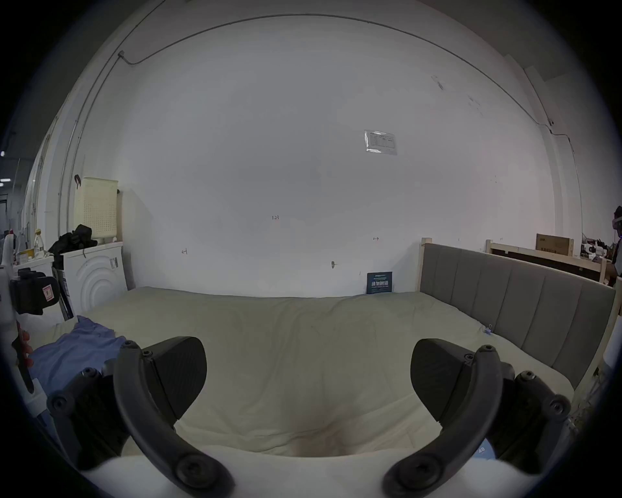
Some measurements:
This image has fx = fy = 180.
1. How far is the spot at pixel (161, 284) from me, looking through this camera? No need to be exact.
The depth is 105 centimeters.
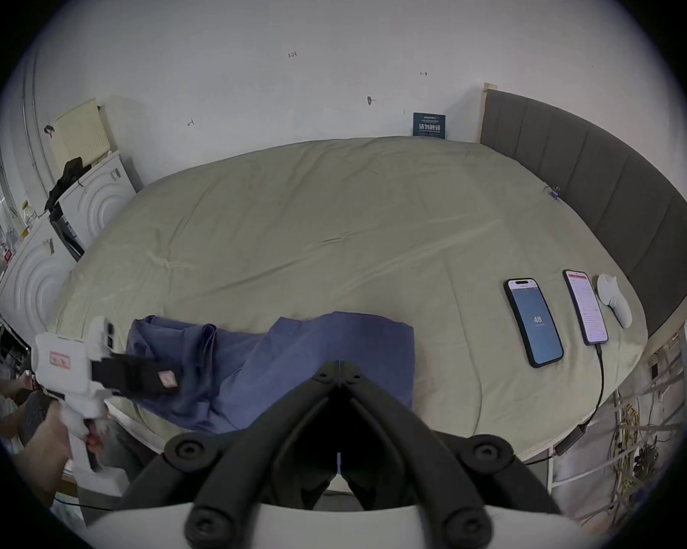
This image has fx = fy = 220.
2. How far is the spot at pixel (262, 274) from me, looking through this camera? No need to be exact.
The depth is 34 centimeters.
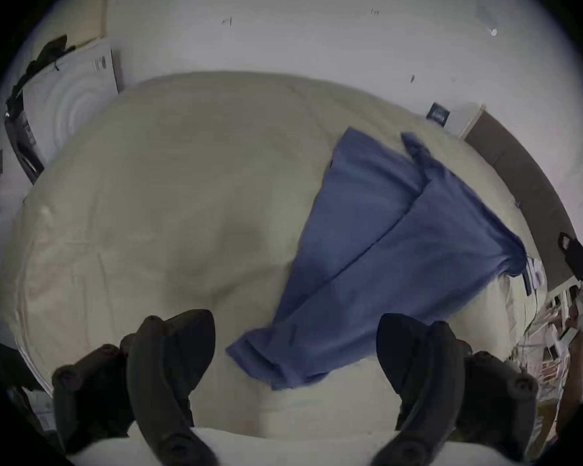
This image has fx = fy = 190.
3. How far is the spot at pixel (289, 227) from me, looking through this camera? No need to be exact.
The depth is 20 centimeters.
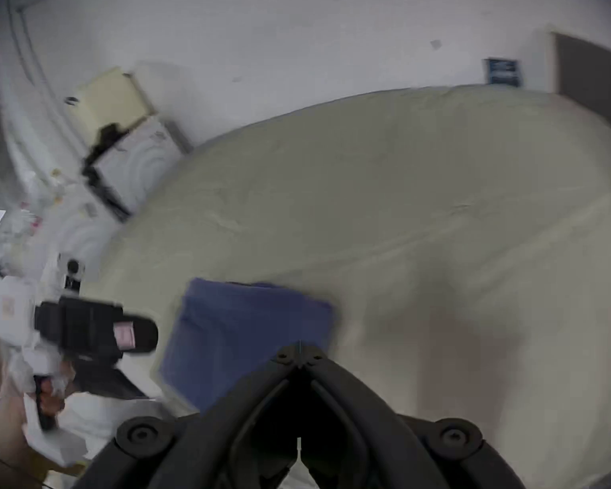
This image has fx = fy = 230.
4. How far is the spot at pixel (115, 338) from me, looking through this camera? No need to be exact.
The depth is 13 centimeters.
